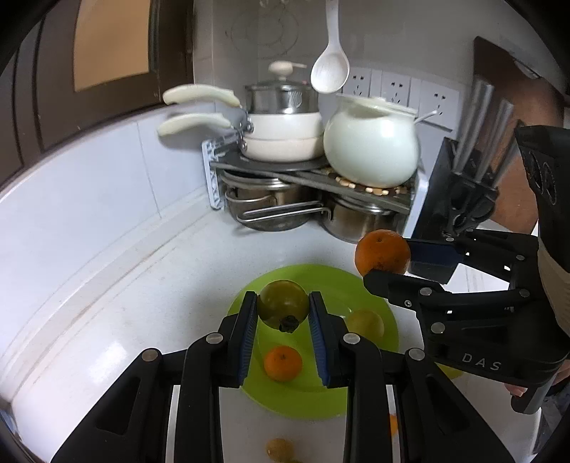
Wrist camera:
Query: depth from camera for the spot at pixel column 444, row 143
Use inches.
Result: 10.0 inches
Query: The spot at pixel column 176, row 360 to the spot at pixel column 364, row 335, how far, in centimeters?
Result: 20.5 centimeters
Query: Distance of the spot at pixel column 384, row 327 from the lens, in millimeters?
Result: 247 millimeters
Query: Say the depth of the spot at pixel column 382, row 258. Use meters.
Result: 0.134 meters
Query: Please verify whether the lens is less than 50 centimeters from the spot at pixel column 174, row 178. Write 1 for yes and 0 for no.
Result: 1
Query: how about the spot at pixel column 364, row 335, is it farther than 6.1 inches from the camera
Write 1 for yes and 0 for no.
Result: 1
